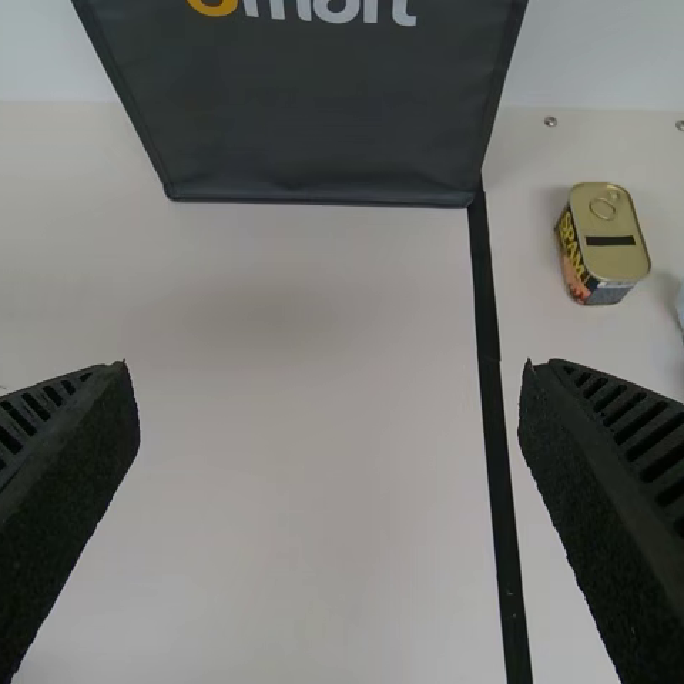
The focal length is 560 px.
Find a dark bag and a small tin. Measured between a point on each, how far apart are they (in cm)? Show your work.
Dark bag: pixel (261, 100), depth: about 43.8 cm
Small tin: pixel (600, 238), depth: about 47.1 cm
Offset in the image plane: about 29.8 cm
Depth offset = 47.1 - 43.8 = 3.3 cm
Total distance = sqrt(offset in the image plane^2 + depth offset^2) = sqrt(29.8^2 + 3.3^2) = 30.0 cm
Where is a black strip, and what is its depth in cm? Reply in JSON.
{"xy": [492, 378], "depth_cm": 46.7}
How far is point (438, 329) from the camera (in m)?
0.485
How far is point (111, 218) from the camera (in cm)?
53.1
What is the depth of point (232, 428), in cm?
44.6
